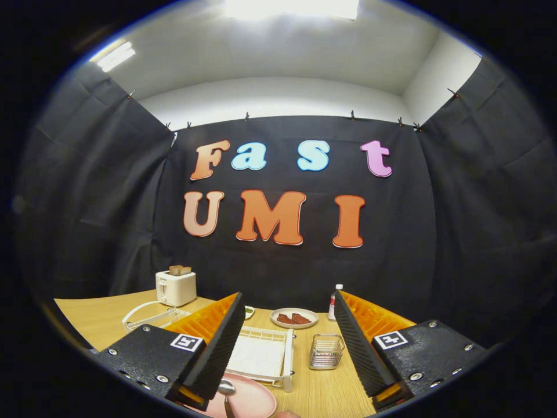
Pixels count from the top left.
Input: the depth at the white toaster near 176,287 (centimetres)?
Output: 61.4
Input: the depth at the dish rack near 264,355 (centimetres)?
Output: 34.7
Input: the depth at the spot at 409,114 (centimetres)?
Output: 178.4
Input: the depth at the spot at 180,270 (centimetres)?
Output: 69.2
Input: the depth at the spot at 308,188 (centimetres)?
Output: 96.9
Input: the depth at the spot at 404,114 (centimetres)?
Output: 178.1
